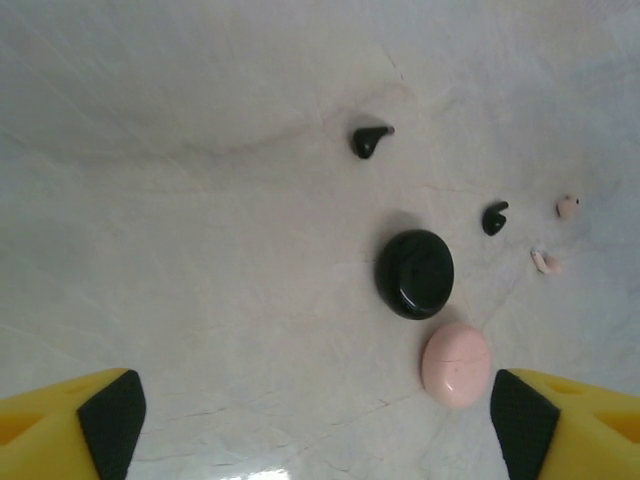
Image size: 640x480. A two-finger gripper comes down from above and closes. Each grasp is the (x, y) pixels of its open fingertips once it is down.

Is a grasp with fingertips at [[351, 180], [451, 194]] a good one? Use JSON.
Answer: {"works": false, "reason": "misses"}

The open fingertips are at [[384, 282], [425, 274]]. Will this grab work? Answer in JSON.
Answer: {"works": false, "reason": "too_narrow"}

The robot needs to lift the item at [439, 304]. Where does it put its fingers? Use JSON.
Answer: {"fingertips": [[403, 337], [408, 211]]}

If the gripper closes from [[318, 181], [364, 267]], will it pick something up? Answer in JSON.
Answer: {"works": false, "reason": "misses"}

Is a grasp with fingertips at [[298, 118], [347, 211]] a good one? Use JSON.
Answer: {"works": false, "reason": "misses"}

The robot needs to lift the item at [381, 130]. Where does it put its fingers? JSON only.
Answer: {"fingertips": [[342, 93], [390, 182]]}

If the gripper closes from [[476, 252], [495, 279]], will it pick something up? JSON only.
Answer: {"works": false, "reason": "misses"}

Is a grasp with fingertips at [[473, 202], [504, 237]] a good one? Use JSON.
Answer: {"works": true}

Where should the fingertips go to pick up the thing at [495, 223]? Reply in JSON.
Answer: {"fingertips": [[474, 200], [505, 237]]}

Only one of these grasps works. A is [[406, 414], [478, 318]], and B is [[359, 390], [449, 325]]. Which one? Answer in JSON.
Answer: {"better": "A", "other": "finger_hits_object"}

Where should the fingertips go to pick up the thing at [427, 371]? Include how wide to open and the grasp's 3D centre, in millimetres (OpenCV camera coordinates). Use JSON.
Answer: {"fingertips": [[434, 422], [456, 304]], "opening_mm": 71, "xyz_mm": [80, 73, 237]}

